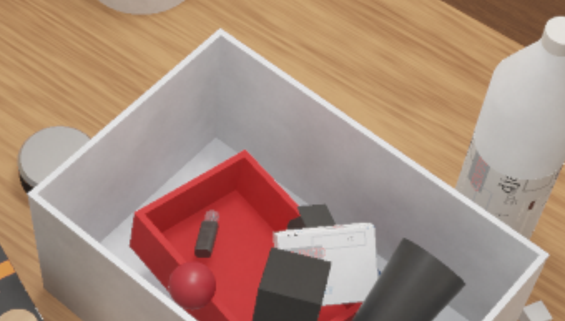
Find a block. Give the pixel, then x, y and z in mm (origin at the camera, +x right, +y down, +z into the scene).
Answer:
(534, 318), at (245, 154, 1271)

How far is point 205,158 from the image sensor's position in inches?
54.14

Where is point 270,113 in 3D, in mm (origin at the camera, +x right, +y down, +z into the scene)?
(-12, -46, 1288)

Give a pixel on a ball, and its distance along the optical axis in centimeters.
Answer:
(191, 285), 112.3 centimeters

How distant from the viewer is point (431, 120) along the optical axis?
1429 millimetres

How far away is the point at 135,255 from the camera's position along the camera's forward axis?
4.268 feet

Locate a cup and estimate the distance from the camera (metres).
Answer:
(401, 305), 1.114 metres

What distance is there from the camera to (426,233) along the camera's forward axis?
1.237 m

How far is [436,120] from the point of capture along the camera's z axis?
1.430 m

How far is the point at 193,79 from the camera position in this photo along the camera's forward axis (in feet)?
4.146

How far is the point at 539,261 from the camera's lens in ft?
3.719

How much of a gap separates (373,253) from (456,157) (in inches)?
10.84

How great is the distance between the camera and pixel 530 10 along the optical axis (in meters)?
2.631

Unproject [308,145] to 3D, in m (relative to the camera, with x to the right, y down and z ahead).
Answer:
(0.025, -0.015, 1.278)

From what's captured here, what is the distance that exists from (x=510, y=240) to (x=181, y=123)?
35.4 centimetres
